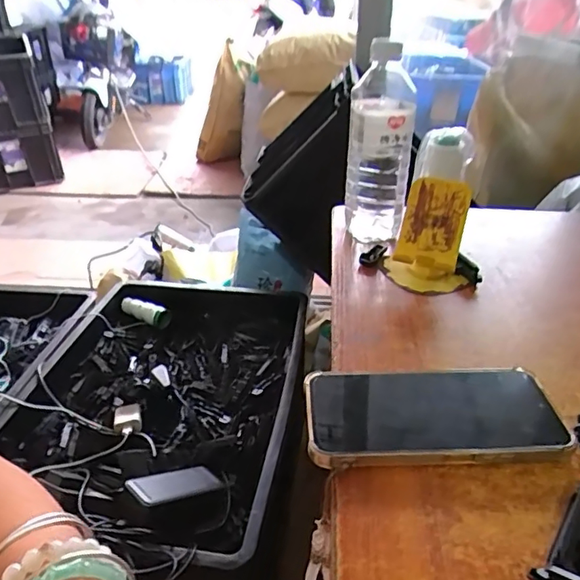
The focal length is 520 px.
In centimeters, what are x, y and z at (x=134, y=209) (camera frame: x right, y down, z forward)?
(-68.6, -35.4, 228.9)

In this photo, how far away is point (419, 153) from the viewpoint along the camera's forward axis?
0.600 m

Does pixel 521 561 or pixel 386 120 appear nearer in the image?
pixel 521 561

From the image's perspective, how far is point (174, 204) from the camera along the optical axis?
7.809 feet

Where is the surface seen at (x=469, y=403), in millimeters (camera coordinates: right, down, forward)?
(123, 78, 358)

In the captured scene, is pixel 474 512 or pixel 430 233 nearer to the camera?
pixel 474 512

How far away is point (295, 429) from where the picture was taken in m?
0.904

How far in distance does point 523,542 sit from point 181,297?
0.892 meters

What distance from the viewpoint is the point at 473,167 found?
1.354 m

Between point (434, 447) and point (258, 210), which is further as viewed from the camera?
point (258, 210)

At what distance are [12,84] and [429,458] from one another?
272.9 cm

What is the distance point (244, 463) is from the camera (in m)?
0.758

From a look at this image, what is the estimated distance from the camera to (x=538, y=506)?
30.5 centimetres

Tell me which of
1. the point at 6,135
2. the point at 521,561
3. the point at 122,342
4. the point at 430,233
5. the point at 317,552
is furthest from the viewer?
the point at 6,135

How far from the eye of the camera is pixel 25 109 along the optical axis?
2481mm

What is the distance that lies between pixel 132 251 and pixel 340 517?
1134mm

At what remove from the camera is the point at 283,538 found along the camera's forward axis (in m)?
0.808

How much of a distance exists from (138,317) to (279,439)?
45.7 cm

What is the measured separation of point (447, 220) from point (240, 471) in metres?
0.466

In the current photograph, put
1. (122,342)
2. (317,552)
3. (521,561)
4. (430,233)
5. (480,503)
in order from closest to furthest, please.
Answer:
(521,561), (480,503), (317,552), (430,233), (122,342)

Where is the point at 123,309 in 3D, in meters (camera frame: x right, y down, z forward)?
(-0.347, 0.040, 1.083)

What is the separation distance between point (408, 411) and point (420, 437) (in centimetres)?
2.4

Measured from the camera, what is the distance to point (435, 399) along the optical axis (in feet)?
1.187
